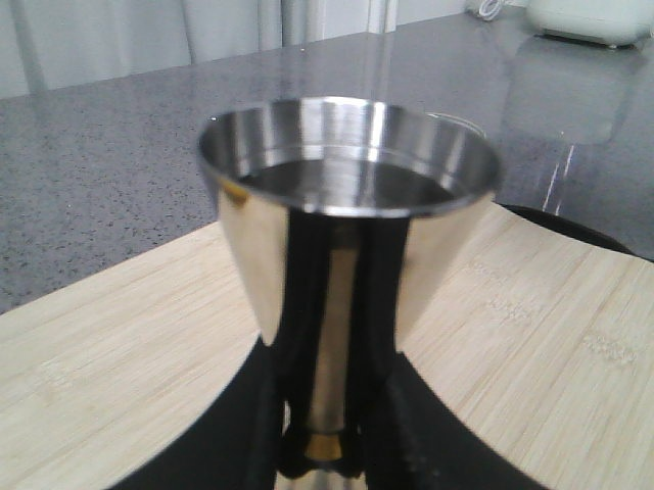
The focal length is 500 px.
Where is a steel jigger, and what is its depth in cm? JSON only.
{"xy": [351, 199], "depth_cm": 10.2}
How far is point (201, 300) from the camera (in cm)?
22.1
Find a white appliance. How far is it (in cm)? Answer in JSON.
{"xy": [611, 22], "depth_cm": 80.7}
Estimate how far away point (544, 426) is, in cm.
17.6
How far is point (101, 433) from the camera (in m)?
0.16
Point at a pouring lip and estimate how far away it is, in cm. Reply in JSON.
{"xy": [439, 208], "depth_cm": 6.3}
